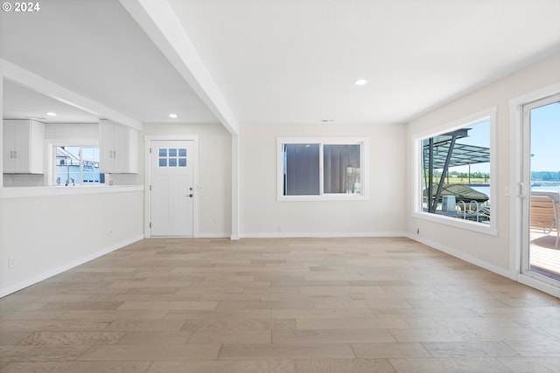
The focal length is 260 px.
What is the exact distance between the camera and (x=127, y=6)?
1.58 metres

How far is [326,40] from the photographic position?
248 cm

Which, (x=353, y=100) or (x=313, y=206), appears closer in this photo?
(x=353, y=100)

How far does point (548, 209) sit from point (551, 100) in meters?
1.20

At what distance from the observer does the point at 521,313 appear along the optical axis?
2.35 metres

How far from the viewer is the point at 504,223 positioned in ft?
11.0

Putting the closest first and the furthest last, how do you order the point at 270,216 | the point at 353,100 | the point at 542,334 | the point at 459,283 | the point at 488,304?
the point at 542,334 < the point at 488,304 < the point at 459,283 < the point at 353,100 < the point at 270,216

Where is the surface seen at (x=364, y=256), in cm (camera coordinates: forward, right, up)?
(421, 137, -114)

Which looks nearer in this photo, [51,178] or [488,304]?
[488,304]

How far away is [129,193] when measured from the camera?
5.33 m

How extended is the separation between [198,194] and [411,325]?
4.75 metres

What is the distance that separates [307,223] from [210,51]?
403cm

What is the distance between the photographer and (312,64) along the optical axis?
295cm

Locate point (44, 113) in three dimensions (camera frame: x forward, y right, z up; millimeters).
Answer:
(5141, -4692, 1462)

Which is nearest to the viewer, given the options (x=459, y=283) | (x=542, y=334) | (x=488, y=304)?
(x=542, y=334)

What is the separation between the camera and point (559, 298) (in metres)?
2.64

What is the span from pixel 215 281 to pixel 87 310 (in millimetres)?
1246

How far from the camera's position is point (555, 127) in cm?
287

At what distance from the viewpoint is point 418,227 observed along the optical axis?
210 inches

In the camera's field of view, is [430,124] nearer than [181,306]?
No

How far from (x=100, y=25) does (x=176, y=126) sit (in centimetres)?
367

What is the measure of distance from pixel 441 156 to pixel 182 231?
5602 millimetres

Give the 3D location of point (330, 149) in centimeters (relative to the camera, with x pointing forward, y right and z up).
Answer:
(601, 117, 86)
